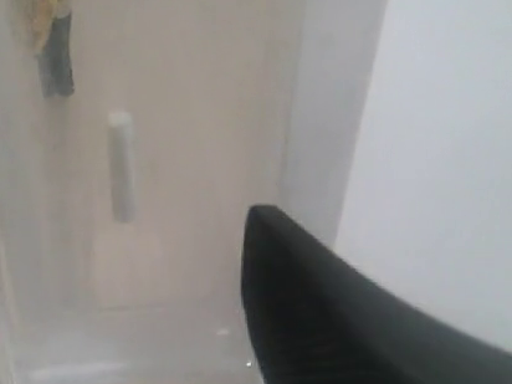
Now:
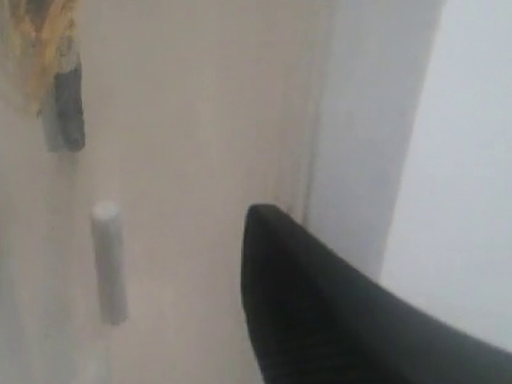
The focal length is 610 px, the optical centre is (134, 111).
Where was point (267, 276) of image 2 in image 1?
on the gripper
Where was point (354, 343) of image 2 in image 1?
on the gripper
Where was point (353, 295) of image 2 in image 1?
on the gripper
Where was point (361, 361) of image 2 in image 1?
on the gripper
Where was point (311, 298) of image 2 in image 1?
on the gripper
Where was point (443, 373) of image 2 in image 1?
on the gripper
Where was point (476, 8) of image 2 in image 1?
out of view
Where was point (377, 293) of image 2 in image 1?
on the gripper
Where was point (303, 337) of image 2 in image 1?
on the gripper
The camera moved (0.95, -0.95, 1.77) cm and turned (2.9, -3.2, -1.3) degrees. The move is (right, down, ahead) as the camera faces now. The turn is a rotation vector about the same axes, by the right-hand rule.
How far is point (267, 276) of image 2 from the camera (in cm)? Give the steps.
In image 1: it moves with the camera, so can't triangulate
Depth by eye ≈ 10.7 cm
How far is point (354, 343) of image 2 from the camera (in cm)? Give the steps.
In image 1: it moves with the camera, so can't triangulate
Depth by eye ≈ 7.3 cm
